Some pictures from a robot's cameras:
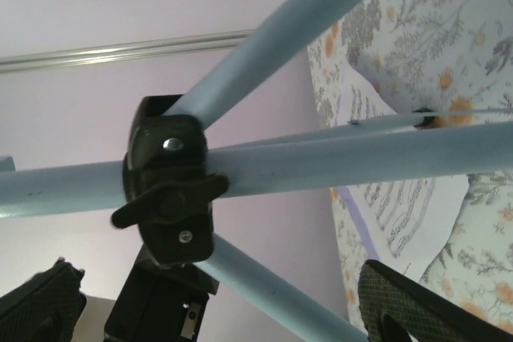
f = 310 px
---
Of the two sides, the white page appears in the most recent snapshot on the right.
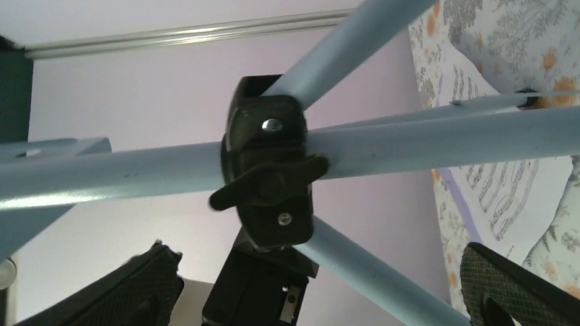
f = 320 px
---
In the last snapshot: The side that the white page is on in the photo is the right.
